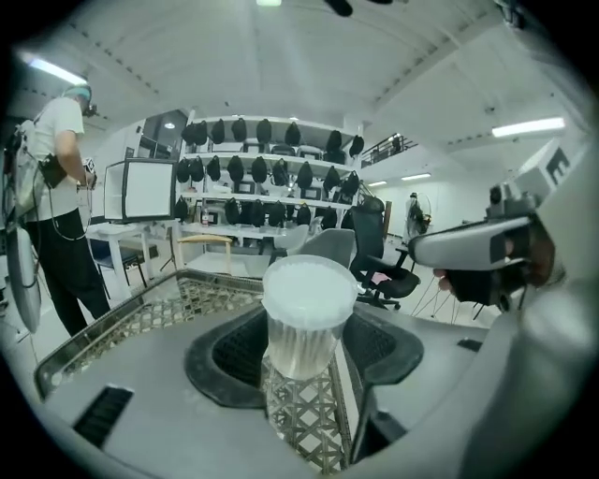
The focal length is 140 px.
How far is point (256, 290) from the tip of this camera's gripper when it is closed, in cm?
40.2

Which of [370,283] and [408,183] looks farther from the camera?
[408,183]

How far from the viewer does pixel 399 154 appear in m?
3.495

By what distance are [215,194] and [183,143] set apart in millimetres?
701

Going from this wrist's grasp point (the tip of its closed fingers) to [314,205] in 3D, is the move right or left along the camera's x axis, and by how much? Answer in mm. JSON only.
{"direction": "right", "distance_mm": 115}

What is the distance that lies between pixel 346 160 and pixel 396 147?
4.481 m

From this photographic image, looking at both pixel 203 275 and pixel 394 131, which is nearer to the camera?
pixel 203 275

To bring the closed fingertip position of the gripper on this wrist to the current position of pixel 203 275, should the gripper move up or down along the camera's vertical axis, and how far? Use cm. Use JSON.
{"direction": "down", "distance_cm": 8.8}

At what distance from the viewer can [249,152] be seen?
131.0cm

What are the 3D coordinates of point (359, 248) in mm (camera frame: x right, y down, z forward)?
(509, 86, 1192)

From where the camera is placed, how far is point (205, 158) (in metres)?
1.155

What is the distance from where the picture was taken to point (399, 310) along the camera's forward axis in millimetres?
1289

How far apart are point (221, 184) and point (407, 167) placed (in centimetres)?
552.8

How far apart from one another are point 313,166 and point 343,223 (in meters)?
0.671

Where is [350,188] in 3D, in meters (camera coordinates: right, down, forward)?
(0.514, -0.532, 1.412)

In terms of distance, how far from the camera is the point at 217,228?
1361 mm

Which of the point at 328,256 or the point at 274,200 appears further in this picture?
the point at 274,200

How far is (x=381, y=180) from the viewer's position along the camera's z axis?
5424 millimetres

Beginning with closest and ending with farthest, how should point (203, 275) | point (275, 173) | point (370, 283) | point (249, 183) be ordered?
1. point (203, 275)
2. point (370, 283)
3. point (275, 173)
4. point (249, 183)

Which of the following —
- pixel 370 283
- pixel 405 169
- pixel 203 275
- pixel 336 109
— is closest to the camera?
pixel 203 275

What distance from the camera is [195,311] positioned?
0.307 m

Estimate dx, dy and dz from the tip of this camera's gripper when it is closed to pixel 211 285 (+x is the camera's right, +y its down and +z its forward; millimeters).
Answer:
(-323, 113, 326)

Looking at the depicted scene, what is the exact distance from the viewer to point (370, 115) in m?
1.829

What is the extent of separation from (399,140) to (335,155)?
180.58 inches

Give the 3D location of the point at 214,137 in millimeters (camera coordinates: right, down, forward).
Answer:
(-859, -996, 1095)

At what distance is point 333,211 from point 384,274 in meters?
0.759

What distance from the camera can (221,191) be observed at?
126.4 centimetres
